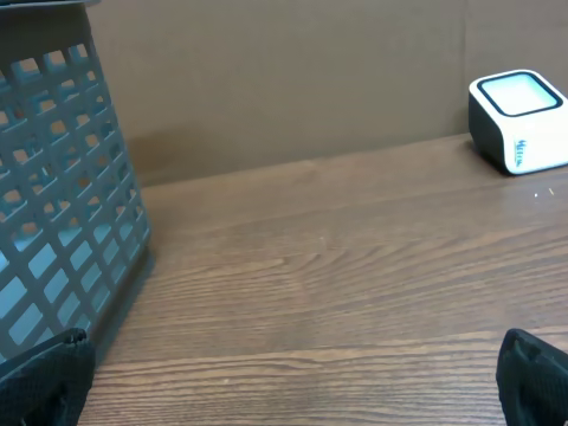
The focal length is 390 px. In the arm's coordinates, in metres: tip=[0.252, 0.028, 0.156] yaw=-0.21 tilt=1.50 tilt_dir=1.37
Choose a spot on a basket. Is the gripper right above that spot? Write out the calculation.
Basket: pixel (30, 226)
Going straight down, the gripper lands: below the picture
Error right in the picture ≈ -0.195 m
Error up in the picture ≈ 0.165 m
Picture right, in the arm's axes = (cos(yaw), sin(yaw)) = (cos(-0.21), sin(-0.21)) = (0.978, -0.208)
Picture up, in the arm's axes = (-sin(yaw), cos(yaw)) = (0.208, 0.978)
Move = error right * picture right + error up * picture up = -0.195 * (0.978, -0.208) + 0.165 * (0.208, 0.978) = (-0.156, 0.202) m
Target = tip + move = (0.252, 0.028) + (-0.156, 0.202) = (0.096, 0.230) m
Distance to move = sqrt((-0.156)^2 + 0.202^2) = 0.255 m
Lined up (within 0.02 m)? 0.255 >= 0.02, so no
